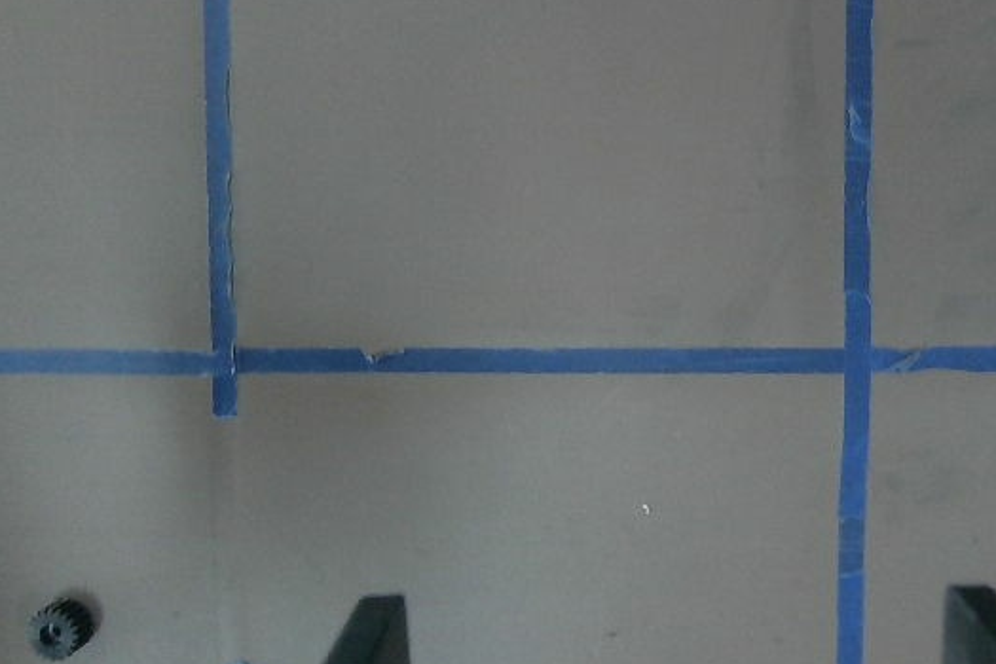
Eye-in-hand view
Q: How much up-down offset separates the small black toothed bearing gear @ (63, 625) from the TCP's approach line in the tool frame?
A: down by 9.4 cm
Q: Estimate the left/right move needed to align the gripper with the small black toothed bearing gear @ (63, 625).
A: left by 22.6 cm
